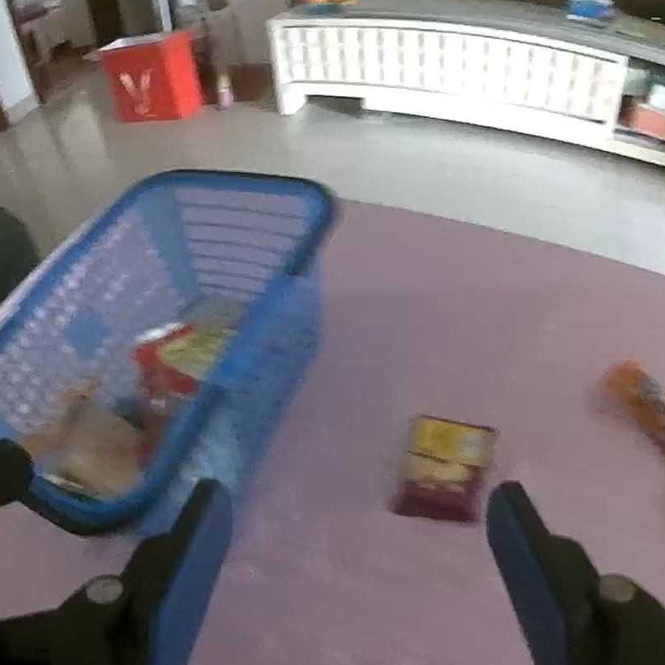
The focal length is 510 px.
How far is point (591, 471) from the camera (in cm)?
31.7
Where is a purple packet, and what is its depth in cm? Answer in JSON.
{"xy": [444, 466], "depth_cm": 32.4}
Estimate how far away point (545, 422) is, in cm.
34.4
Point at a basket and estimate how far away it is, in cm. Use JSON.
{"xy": [266, 325], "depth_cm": 26.1}
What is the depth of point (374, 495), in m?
0.320
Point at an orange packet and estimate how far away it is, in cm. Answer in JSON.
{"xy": [647, 413], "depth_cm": 32.1}
